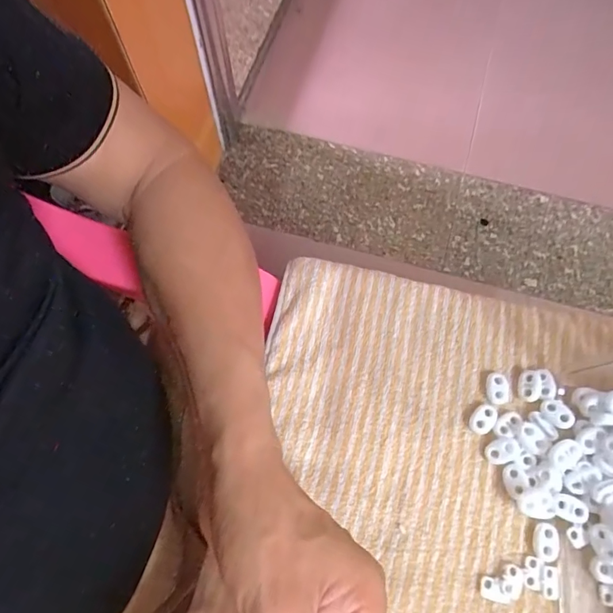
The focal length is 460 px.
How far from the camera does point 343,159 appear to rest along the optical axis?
100.3 cm

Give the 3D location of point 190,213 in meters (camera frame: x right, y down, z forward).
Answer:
(-0.079, -0.064, 0.315)

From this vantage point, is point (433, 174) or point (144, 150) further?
point (433, 174)

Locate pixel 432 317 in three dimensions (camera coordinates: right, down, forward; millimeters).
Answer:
(97, 8, 354)

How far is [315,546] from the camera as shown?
212mm

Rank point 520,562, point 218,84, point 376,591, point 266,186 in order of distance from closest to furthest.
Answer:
1. point 376,591
2. point 520,562
3. point 218,84
4. point 266,186

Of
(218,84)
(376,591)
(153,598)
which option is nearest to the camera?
(376,591)

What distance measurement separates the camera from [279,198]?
3.220 ft

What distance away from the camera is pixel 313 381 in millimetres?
336

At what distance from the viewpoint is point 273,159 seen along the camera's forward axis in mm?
1018

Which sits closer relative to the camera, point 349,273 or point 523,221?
point 349,273

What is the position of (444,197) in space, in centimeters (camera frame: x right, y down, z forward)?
(30.0, -23.7, 100.2)

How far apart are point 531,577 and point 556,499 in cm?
5.1

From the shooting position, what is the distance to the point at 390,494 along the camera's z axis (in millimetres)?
310

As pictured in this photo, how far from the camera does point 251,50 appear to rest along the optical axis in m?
1.005

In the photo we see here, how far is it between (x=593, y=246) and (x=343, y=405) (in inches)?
34.69

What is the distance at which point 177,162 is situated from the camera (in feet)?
1.059

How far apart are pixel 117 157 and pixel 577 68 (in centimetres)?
85.9

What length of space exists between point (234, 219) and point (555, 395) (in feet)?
0.838

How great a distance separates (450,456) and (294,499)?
0.142 metres

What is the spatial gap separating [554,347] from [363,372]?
0.477 ft

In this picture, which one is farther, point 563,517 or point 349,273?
point 349,273

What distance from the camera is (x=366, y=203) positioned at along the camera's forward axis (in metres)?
0.970
